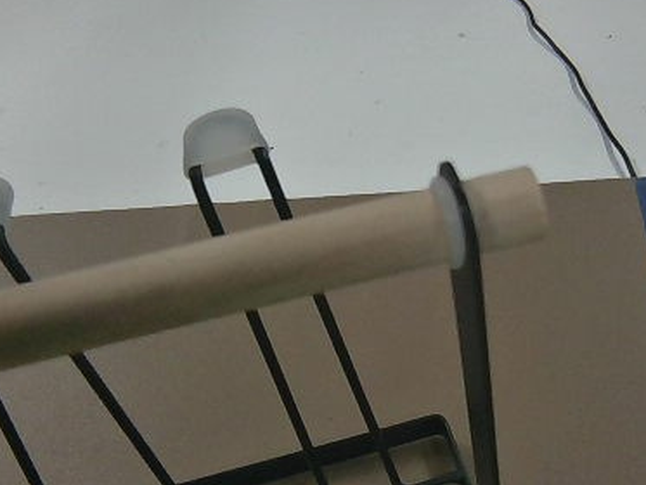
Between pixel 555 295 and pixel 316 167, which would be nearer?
pixel 555 295

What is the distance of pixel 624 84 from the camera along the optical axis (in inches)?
24.13

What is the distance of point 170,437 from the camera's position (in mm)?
332

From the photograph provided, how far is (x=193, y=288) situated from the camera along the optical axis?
14.1 cm

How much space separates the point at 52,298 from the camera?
142 mm

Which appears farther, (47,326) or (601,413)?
(601,413)

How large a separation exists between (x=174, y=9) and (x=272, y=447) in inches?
23.72

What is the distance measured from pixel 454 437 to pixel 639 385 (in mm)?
77

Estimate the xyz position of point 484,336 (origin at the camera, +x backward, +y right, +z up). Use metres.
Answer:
(-0.158, 0.032, -0.019)

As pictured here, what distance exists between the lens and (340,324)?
35.8cm

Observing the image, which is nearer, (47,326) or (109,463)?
(47,326)

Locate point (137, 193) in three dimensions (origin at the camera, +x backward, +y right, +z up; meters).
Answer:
(-0.622, -0.138, 0.036)

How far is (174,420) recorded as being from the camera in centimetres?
33.8

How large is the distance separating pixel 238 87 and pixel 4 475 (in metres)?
0.44

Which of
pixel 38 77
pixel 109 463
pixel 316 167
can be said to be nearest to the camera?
pixel 109 463

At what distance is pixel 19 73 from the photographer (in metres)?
0.78

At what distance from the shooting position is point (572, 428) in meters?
0.30

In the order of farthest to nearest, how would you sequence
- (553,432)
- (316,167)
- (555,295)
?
1. (316,167)
2. (555,295)
3. (553,432)

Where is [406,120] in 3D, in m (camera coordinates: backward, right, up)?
(-0.629, 0.065, 0.094)

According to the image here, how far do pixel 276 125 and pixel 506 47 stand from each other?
0.667 feet

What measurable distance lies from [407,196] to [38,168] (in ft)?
1.90

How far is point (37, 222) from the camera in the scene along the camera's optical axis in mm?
448

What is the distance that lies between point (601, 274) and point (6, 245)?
0.25 metres
